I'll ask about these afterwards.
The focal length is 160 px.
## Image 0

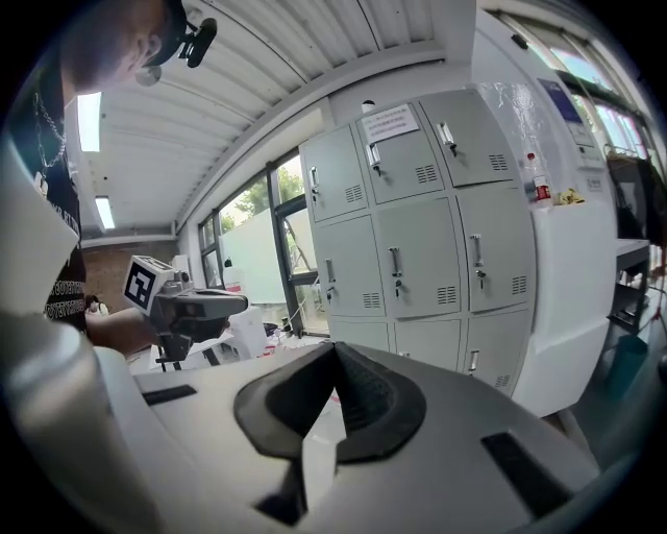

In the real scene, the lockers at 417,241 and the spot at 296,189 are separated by 5.4 feet, point to point.
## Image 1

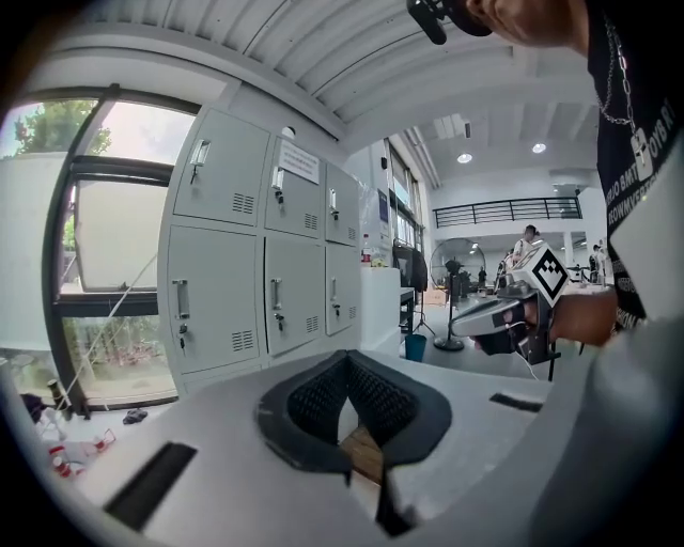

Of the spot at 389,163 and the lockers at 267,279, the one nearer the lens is the lockers at 267,279.
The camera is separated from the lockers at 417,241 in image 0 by 1.7 feet.
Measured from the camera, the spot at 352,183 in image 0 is 2.0 feet away.
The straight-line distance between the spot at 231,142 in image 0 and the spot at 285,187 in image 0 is 3.4 feet.
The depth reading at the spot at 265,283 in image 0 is 7.1 feet.
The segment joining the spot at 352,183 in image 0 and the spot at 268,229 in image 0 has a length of 5.6 feet.
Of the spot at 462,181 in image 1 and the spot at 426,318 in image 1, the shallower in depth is the spot at 426,318 in image 1.
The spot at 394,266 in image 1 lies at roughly 7.8 feet from the camera.
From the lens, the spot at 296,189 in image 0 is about 5.7 feet away.
